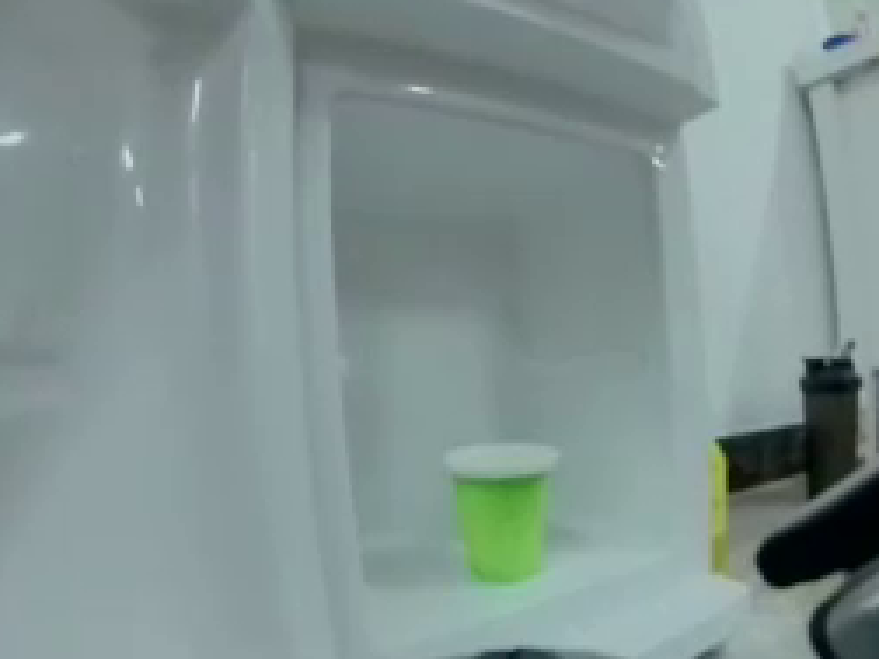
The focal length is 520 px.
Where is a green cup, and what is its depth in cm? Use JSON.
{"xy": [497, 479], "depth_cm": 32.6}
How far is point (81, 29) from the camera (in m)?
0.137
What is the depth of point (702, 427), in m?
0.365
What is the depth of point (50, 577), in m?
0.127
